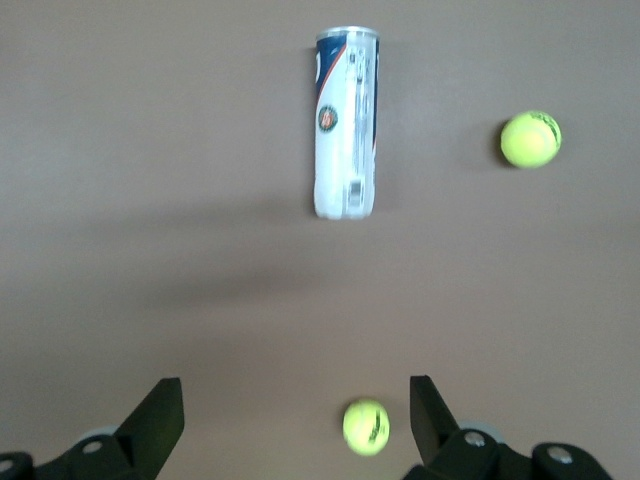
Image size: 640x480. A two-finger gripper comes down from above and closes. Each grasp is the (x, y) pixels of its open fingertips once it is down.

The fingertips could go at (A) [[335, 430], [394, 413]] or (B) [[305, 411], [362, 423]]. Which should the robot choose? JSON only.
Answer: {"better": "A", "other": "finger_hits_object"}

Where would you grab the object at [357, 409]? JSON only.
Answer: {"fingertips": [[336, 429], [394, 419]]}

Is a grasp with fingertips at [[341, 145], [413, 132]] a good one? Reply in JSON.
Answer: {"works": false, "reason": "finger_hits_object"}

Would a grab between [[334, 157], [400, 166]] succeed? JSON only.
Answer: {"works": false, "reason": "finger_hits_object"}

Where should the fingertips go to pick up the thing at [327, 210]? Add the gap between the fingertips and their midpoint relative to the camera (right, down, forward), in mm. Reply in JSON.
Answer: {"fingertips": [[308, 128], [382, 129]], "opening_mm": 90, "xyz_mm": [28, -135, 466]}

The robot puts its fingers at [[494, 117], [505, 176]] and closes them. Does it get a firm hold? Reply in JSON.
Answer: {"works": false, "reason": "slips"}

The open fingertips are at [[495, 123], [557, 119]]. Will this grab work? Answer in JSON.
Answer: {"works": true}

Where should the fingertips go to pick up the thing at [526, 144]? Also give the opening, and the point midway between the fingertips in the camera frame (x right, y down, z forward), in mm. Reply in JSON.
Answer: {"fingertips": [[525, 175], [528, 104]], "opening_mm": 86, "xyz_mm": [256, -126, 482]}

